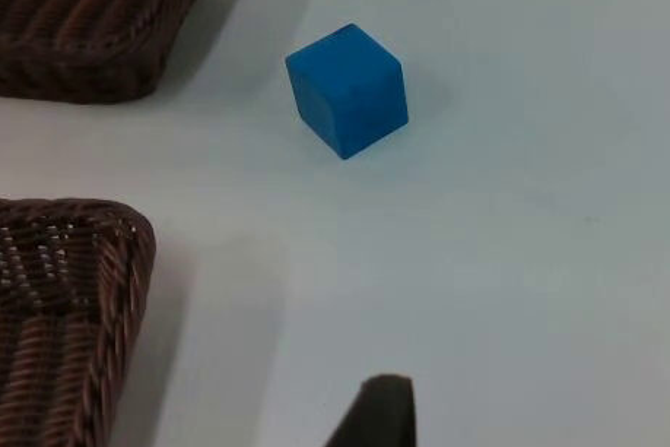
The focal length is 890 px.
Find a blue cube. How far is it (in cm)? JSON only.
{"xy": [348, 88], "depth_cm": 49.7}
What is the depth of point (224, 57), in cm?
59.3
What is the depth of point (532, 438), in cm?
40.7
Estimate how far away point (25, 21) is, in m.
0.60
